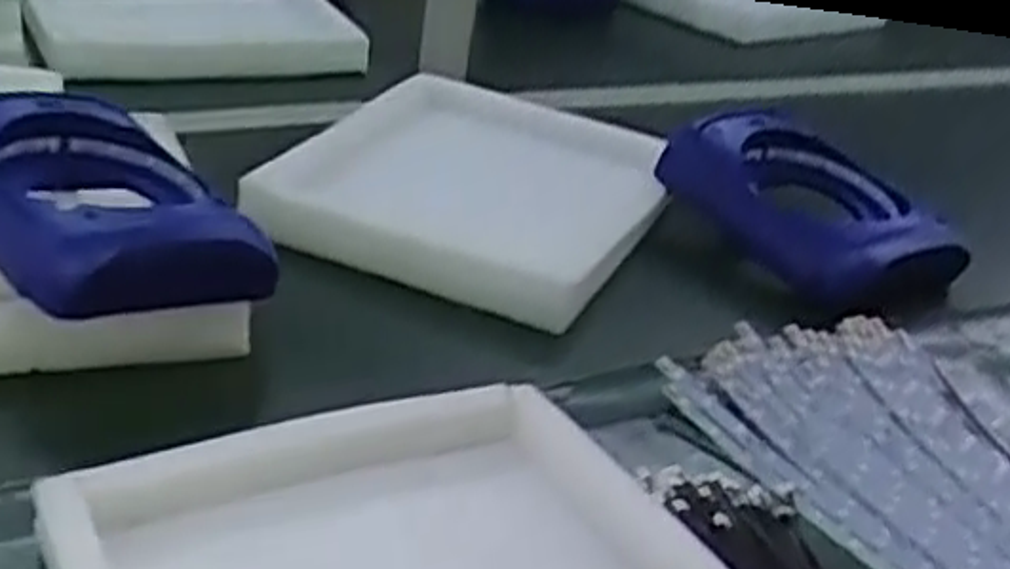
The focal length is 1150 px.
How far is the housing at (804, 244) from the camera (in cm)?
102.6
